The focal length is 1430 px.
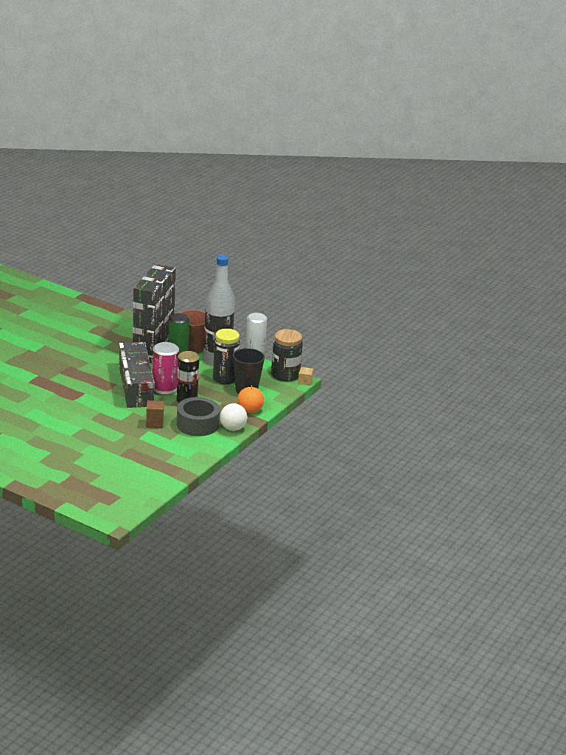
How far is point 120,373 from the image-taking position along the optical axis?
372.3 cm

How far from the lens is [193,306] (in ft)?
18.15

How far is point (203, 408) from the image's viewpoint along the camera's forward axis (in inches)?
139.84

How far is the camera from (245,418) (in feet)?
11.48

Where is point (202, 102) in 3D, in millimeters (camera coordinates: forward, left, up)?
(6807, 384, 1310)

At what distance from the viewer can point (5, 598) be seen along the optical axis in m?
3.94

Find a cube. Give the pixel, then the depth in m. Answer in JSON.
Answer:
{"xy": [305, 376], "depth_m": 3.726}

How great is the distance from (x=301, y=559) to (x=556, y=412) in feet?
4.26

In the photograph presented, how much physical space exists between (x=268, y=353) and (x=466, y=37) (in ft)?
7.73

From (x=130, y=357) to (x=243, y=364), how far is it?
0.29m

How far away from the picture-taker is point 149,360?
3782 millimetres

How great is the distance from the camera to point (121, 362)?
3.67 m

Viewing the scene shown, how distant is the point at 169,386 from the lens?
363.2cm

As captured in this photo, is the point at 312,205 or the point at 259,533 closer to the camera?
the point at 259,533

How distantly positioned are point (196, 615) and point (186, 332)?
2.609 feet

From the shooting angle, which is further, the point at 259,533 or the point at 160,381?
the point at 259,533

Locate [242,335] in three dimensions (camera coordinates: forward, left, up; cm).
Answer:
(535.0, 15.0, 15.6)

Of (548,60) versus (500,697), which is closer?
(500,697)
